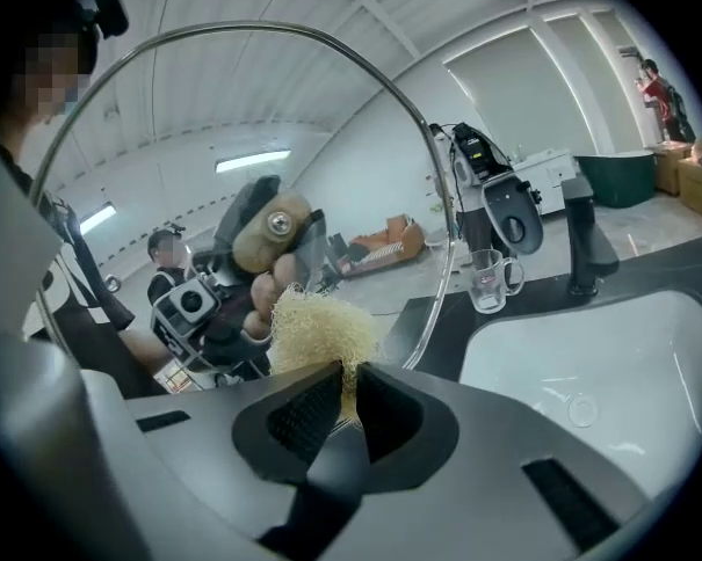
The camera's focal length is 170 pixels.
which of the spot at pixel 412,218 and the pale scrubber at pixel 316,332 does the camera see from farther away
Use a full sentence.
Looking at the spot at pixel 412,218 and the pale scrubber at pixel 316,332, the one further back is the spot at pixel 412,218.
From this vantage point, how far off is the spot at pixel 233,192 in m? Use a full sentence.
The depth of the spot at pixel 233,192 is 2.99 metres.
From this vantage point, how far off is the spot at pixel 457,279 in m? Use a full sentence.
By my estimate, the spot at pixel 457,279 is 1.71 metres from the camera.
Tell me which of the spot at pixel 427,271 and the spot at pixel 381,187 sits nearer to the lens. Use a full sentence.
The spot at pixel 427,271 and the spot at pixel 381,187 differ in depth, and the closer of them is the spot at pixel 427,271.
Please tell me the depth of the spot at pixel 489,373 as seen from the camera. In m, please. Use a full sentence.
The camera sees the spot at pixel 489,373 at a depth of 0.19 metres.
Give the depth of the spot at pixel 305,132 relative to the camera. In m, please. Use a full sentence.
The range from the camera to the spot at pixel 305,132 is 2.20 metres.
